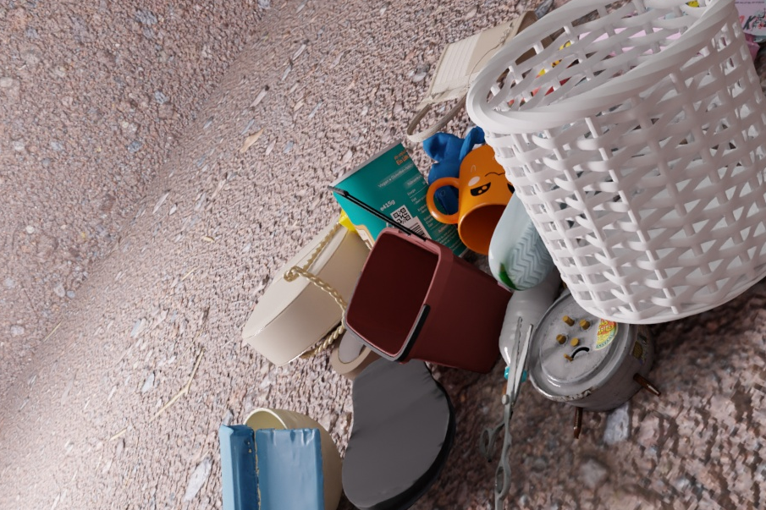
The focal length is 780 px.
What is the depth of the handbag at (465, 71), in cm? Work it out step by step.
Opposite edges: (527, 11), (415, 143)
Actual size ≈ 22.6 cm
Size in the image = √((527 - 415)² + (143 - 11)²) = 173 px
Distance = focal length · actual size / size in the image = 780 · 22.6 / 173 = 101.9 cm
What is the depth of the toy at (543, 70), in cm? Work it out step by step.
Opposite edges: (570, 41), (509, 106)
Actual size ≈ 10.4 cm
Size in the image = √((570 - 509)² + (106 - 41)²) = 89 px
Distance = focal length · actual size / size in the image = 780 · 10.4 / 89 = 91.1 cm
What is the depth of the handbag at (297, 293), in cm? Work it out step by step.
Opposite edges: (354, 229), (264, 357)
Actual size ≈ 20.8 cm
Size in the image = √((354 - 264)² + (357 - 229)²) = 156 px
Distance = focal length · actual size / size in the image = 780 · 20.8 / 156 = 104.0 cm
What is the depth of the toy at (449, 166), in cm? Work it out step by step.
Opposite edges: (452, 134), (452, 214)
Actual size ≈ 9.9 cm
Size in the image = 214 - 134 = 80 px
Distance = focal length · actual size / size in the image = 780 · 9.9 / 80 = 96.5 cm
